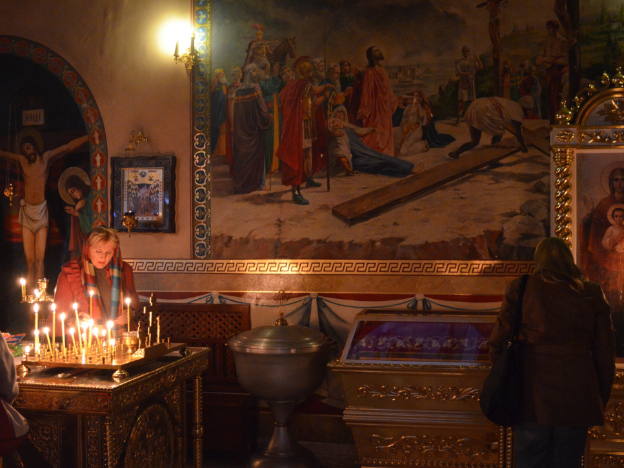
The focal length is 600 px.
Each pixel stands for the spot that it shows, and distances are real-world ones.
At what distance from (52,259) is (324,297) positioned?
283 cm

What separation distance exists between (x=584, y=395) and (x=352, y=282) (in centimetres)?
251

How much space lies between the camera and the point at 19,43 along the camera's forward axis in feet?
19.8

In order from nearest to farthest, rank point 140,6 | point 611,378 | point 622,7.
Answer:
point 611,378 → point 622,7 → point 140,6

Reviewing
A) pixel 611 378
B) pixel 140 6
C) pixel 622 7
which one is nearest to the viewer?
pixel 611 378

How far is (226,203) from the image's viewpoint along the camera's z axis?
550 cm

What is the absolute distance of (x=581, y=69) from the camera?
4894 mm

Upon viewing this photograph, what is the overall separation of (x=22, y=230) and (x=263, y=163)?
2634 mm

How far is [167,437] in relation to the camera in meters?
3.63

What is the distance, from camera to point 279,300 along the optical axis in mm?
5324

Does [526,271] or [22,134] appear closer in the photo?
[526,271]

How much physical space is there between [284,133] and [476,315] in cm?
233

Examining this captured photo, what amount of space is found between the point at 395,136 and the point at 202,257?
6.76 ft

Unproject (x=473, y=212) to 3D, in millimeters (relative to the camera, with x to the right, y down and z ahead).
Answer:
(1372, -180, 5027)

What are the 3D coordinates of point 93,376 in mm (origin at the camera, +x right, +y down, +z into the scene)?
(-1158, 755, 3195)

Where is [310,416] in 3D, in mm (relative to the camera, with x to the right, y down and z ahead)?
(-10, 1615, 5252)

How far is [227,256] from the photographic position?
216 inches

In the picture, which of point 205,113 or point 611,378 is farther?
point 205,113

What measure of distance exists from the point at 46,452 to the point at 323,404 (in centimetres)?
260

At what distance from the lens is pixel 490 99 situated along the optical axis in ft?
16.5

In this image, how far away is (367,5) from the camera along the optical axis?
5303 millimetres

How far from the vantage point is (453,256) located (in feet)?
16.6

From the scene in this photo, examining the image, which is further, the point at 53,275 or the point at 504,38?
the point at 53,275
